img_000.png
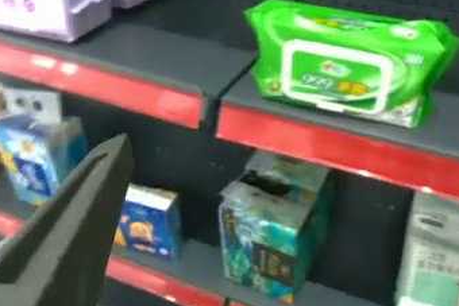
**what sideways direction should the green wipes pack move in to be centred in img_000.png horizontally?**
left

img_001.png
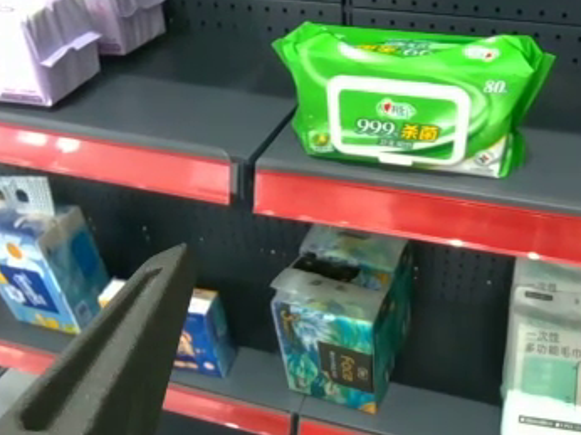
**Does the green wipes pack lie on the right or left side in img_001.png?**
right

